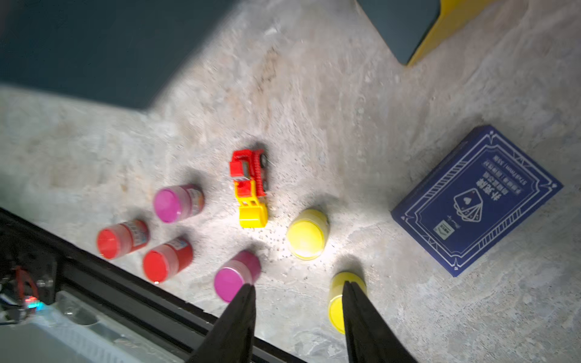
In terms of distance to the camera, between the point at x=278, y=13 and the card box at x=474, y=200 the larger belongs to the point at x=278, y=13.
The photo places the point at x=308, y=248 at a depth of 164 millimetres.
From the look of it, the point at x=165, y=194 is 188 millimetres from the camera.
Comparing the point at x=531, y=42 and the point at x=197, y=59, the smaller distance from the camera belongs to the point at x=531, y=42.
